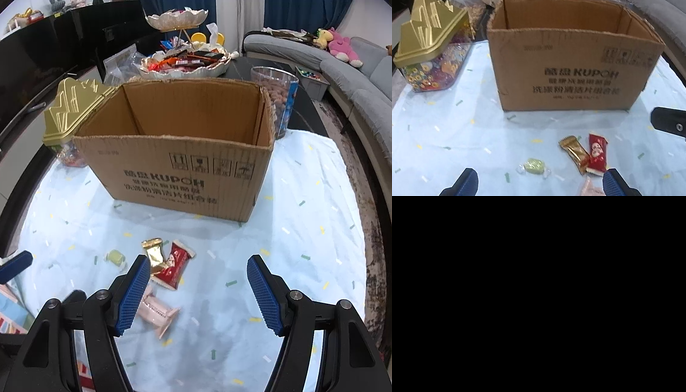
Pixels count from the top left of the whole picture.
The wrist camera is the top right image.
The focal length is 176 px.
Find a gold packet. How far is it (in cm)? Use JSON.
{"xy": [575, 153], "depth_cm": 24.6}
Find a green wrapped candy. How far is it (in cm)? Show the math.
Location: (533, 166)
Edges: (524, 163), (545, 169)
Span in pixels = sqrt((545 - 524)^2 + (169 - 163)^2) = 22 px
True span ≈ 2.9 cm
Distance from the camera = focal length * true span / span in pixels = 176 * 2.9 / 22 = 23.2 cm
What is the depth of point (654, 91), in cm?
33.4
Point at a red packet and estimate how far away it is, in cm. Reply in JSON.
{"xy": [597, 153], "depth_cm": 23.2}
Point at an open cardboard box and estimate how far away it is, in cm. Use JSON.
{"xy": [571, 66], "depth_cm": 21.4}
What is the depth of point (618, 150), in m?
0.26
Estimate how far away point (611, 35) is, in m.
0.17
